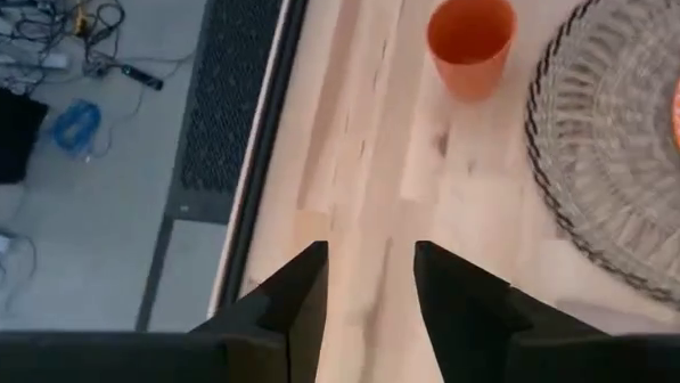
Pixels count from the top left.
Query: Roughly how far is the surface at <55, 262> from the surface at <436, 140> in the actual scene in metres? Just the number.
Result: 2.13
Query: Of the surface at <52, 322> and the surface at <436, 140>, is the latter farther from the camera? (yes/no)
Result: no
Query: How big is the depth gap between the surface at <97, 89> and the surface at <161, 156> in metres? Just the number.
Result: 0.27
Query: If you stretched a string from the surface at <52, 322> straight to the surface at <181, 23>, how long would it be in metres? Just the number.
Result: 1.61
Query: I'd like the distance from the camera to the surface at <181, 23>. I need it in metres. Just the number.
Result: 1.91
Query: Could you estimate how far the surface at <55, 262> is from the camera in metres? Just the number.
Result: 1.84
